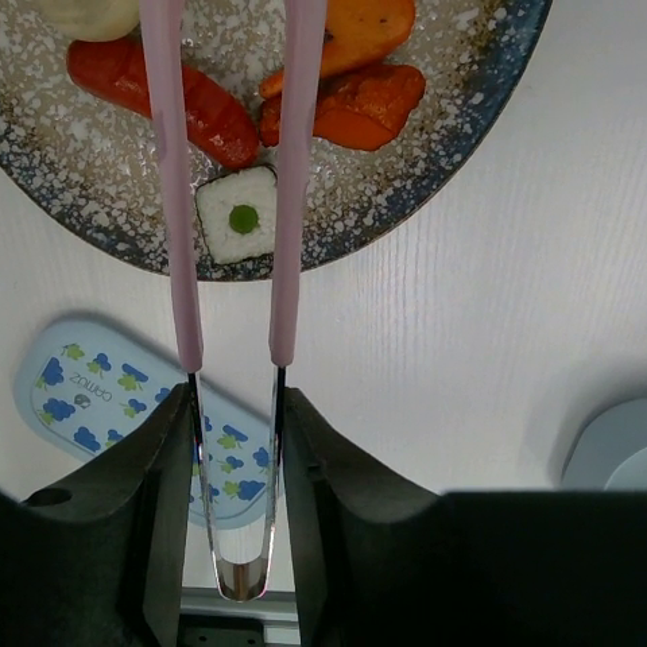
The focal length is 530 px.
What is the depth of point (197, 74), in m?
0.230
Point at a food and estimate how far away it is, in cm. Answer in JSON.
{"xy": [236, 205], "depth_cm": 24.7}
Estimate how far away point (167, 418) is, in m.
0.111
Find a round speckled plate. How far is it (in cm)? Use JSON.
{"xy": [74, 151], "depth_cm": 26.5}
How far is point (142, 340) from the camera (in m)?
0.318
